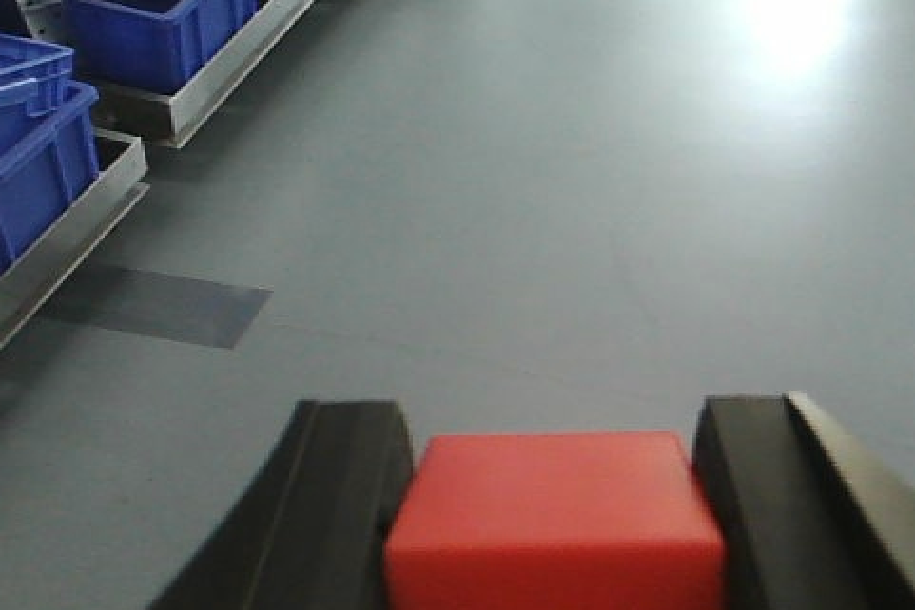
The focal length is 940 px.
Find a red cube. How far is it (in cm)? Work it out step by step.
Location: (558, 559)
Endpoints: (387, 563), (721, 563)
Apparent size = 721 − 387 = 334 px
Actual size ≈ 3.3 cm
Distance from the camera = focal length × actual size / apparent size = 940 × 3.3 / 334 = 9.3 cm
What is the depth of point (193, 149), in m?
1.915
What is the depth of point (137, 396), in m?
1.399
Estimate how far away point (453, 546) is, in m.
0.093
